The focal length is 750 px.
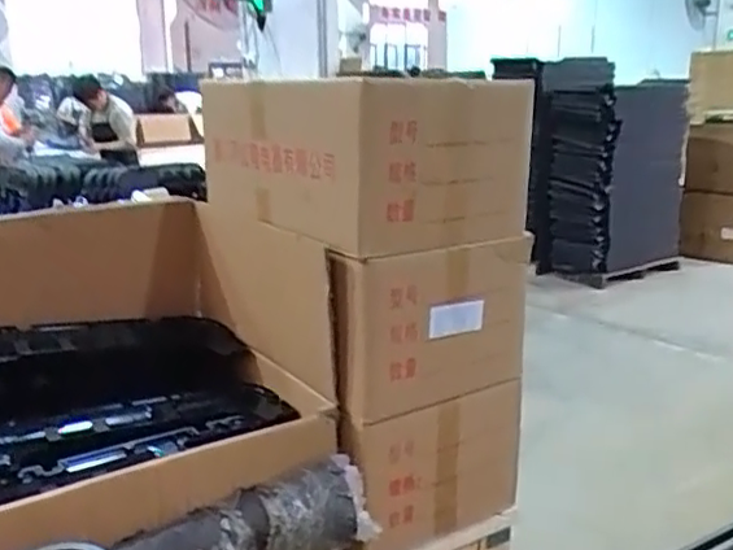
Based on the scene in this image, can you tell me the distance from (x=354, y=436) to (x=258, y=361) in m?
0.295

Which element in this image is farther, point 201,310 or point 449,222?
point 201,310

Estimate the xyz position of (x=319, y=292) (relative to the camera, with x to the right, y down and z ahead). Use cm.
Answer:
(-7.3, 2.7, 117.2)

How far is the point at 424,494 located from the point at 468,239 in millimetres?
433

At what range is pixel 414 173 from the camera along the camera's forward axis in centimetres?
111.8

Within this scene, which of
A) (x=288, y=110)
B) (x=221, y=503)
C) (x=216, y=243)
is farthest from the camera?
(x=216, y=243)

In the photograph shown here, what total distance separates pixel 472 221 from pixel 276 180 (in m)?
0.333

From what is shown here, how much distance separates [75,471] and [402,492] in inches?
19.75

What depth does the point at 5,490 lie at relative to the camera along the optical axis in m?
1.025

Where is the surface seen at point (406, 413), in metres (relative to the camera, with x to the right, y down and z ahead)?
(0.064, 0.218, 1.185)

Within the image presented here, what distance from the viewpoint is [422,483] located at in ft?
4.073

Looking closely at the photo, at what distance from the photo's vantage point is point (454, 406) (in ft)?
4.077

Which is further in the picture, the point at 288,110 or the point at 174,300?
the point at 174,300

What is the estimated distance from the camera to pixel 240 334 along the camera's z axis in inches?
56.24

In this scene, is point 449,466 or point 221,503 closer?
point 221,503

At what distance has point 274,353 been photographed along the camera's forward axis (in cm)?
134.5

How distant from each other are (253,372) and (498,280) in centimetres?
49.0

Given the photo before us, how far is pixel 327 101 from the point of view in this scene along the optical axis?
1.103 m

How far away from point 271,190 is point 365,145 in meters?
0.193

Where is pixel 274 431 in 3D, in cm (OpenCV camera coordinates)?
(-13.7, 23.2, 111.3)

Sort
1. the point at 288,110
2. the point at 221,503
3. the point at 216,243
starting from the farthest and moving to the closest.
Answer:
the point at 216,243, the point at 288,110, the point at 221,503

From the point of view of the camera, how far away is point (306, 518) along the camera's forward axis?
3.486ft

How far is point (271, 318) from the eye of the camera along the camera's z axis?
4.363 feet
